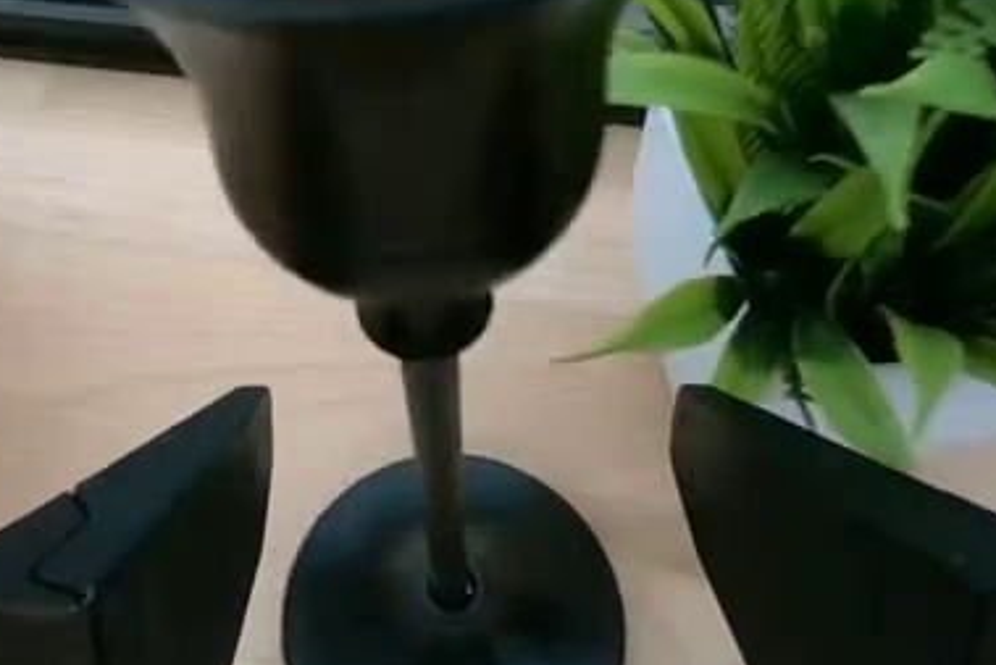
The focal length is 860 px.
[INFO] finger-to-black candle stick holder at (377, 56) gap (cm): 7.7
